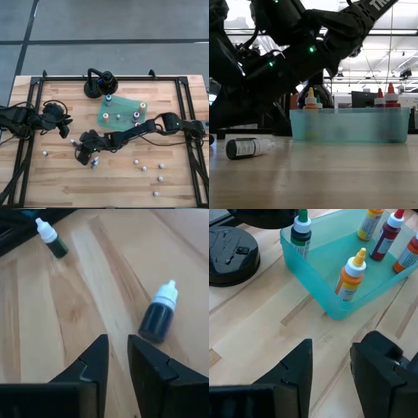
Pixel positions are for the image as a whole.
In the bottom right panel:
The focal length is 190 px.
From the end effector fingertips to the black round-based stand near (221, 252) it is 304 millimeters.
